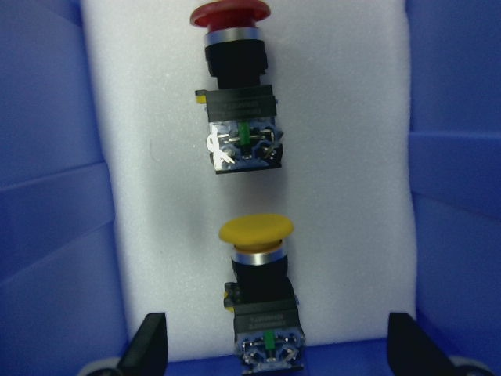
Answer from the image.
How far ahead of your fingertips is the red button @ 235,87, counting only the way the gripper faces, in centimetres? I'd say 2 cm.
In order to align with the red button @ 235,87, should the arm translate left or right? Left for the red button @ 235,87.
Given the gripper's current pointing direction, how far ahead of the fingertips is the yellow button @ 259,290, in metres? Estimated 0.02 m.
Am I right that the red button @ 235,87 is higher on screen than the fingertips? Yes.
